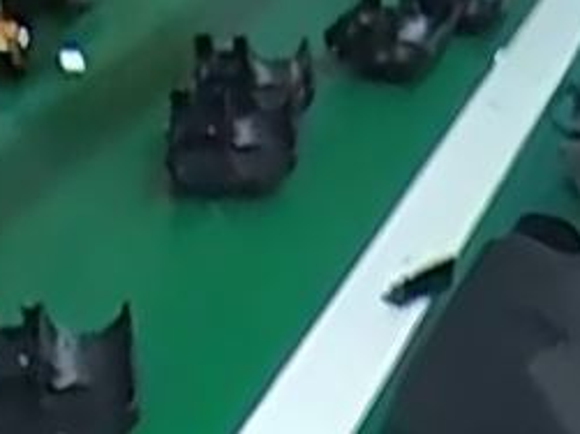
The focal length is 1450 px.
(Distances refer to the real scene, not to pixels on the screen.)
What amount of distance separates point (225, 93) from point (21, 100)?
0.532 ft

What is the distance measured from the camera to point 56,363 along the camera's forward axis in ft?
1.944

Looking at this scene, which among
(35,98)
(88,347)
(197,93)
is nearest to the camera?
(88,347)

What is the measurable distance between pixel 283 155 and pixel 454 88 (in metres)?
0.163

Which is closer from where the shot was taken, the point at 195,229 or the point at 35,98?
the point at 195,229

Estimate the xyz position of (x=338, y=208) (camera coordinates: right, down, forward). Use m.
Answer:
(0.025, -0.004, 0.740)

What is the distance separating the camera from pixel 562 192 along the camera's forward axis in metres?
0.655

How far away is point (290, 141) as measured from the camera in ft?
2.450

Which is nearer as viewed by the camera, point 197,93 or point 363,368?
point 363,368

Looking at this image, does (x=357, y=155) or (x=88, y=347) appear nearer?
(x=88, y=347)

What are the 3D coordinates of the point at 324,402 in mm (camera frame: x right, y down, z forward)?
(16, 87, 678)

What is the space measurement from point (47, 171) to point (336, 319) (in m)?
0.306

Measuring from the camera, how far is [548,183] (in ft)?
2.156

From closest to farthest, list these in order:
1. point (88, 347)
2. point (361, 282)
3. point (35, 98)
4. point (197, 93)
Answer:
point (88, 347)
point (361, 282)
point (197, 93)
point (35, 98)

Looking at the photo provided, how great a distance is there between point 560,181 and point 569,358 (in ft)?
0.536

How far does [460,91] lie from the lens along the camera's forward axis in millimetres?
856

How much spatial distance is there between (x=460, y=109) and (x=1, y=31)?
27.3 centimetres

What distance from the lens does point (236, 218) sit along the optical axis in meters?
0.731

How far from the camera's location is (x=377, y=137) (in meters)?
0.789

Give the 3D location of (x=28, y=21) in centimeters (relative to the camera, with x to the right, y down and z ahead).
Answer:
(-15.6, -11.7, 88.2)

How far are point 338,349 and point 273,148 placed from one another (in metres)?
0.126

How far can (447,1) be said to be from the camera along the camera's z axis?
0.942 metres

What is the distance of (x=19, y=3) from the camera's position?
89.2cm
